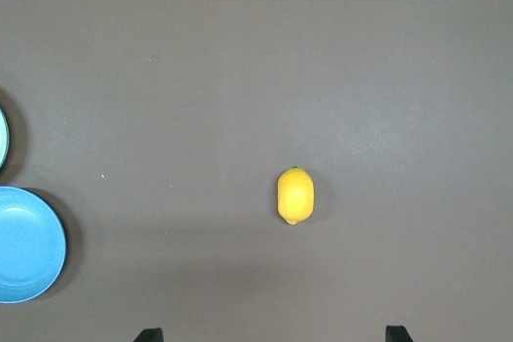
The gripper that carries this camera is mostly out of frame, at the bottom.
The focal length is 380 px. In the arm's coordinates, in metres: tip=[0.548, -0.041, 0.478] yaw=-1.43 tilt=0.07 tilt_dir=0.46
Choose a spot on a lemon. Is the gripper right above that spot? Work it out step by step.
Lemon: at (295, 188)
Spot straight below the gripper: (296, 220)
Offset right in the image ≈ 0.000 m
Offset up in the image ≈ 0.050 m
Image right, in the arm's axes = (cos(yaw), sin(yaw)) = (cos(-1.43), sin(-1.43)) = (0.140, -0.990)
Image up, in the arm's axes = (-sin(yaw), cos(yaw)) = (0.990, 0.140)
Move = offset right × image right + offset up × image up = 0.000 × (0.140, -0.990) + 0.050 × (0.990, 0.140) = (0.050, 0.007) m
New position = tip + move = (0.548, -0.041) + (0.050, 0.007) = (0.598, -0.034) m
Length of the move = √(0.050² + 0.007²) = 0.050 m
Lined up (within 0.02 m)? 0.050 ≥ 0.02, so no
